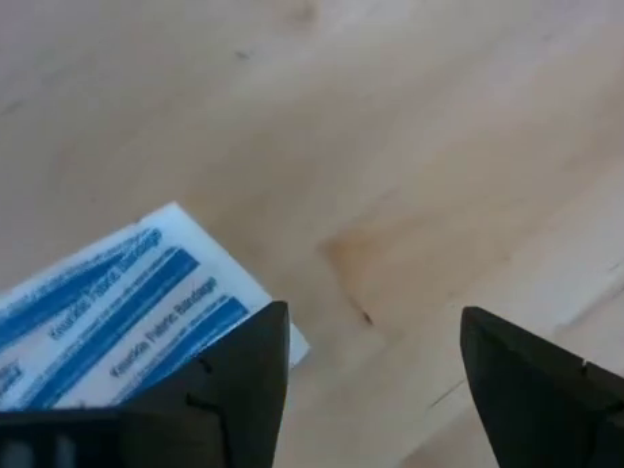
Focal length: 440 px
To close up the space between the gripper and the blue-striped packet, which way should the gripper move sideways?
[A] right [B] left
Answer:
[B] left
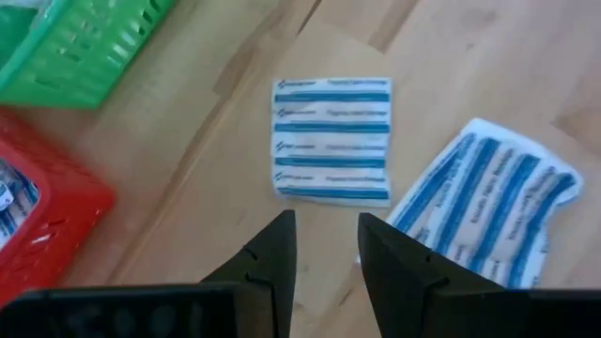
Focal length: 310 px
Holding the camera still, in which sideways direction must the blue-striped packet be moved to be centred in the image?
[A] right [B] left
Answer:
[B] left
